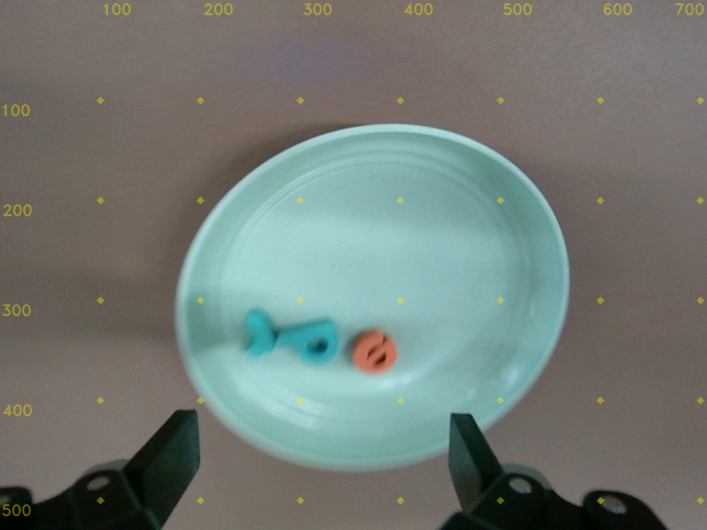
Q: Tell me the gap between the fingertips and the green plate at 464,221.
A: 0.120 m.
